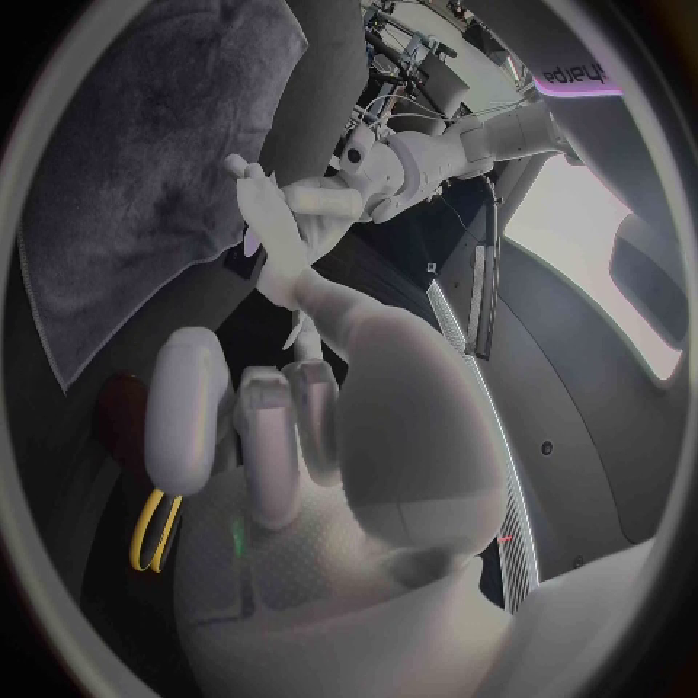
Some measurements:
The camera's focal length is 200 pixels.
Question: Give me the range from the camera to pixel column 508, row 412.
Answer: 45.4 inches

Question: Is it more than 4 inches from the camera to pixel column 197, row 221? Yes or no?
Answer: Yes

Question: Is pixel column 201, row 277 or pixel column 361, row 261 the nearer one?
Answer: Pixel column 201, row 277

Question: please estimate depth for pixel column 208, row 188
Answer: 6.8 inches

